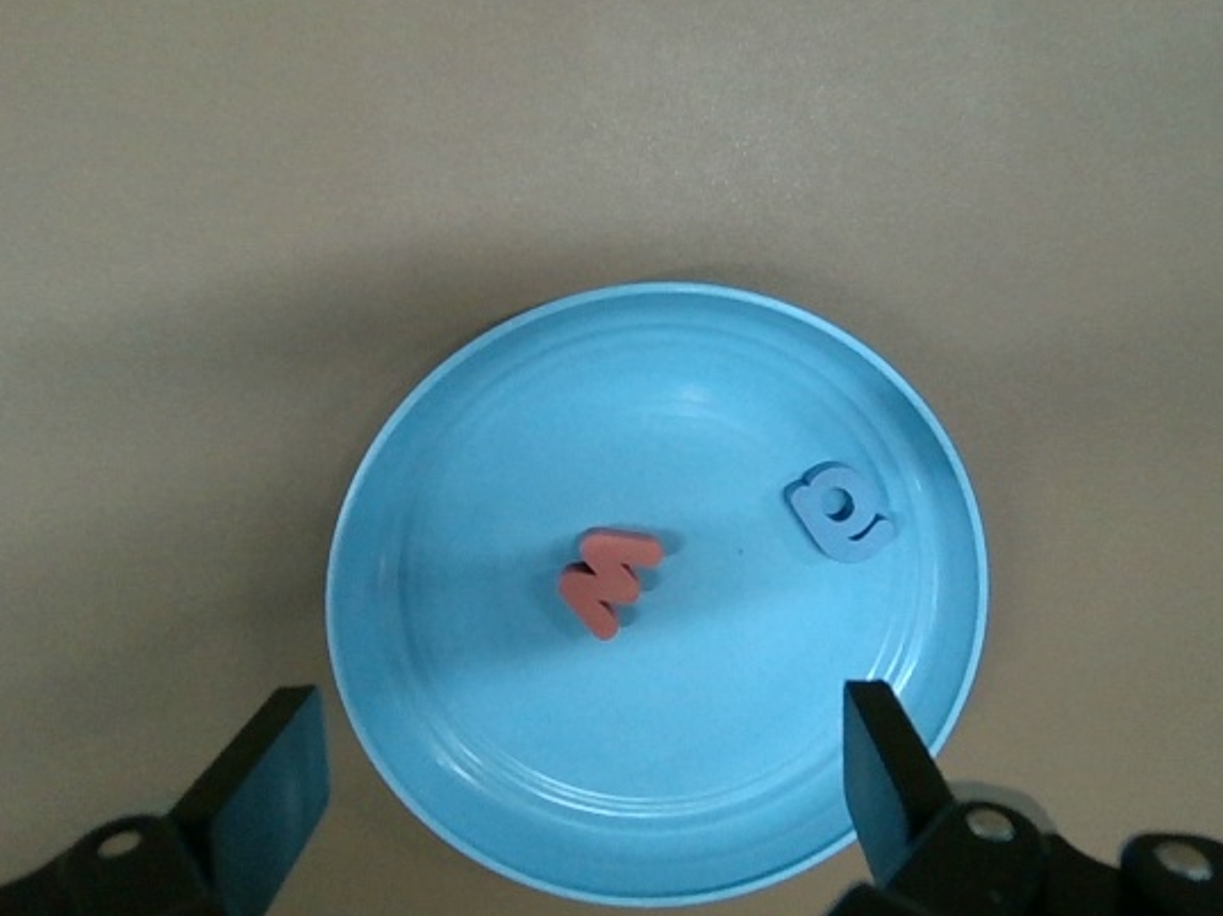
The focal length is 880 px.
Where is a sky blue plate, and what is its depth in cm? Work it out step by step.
Position in the image: (646, 767)
Endpoints: (426, 822), (884, 364)
Apparent size = sqrt((884 - 426)^2 + (822 - 364)^2) = 648 px
Physical size ≈ 19.5 cm
Distance from the camera = focal length * physical size / apparent size = 880 * 19.5 / 648 = 26.5 cm
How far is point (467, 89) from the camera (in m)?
0.258
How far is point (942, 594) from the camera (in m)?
0.274
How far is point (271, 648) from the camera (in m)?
0.281
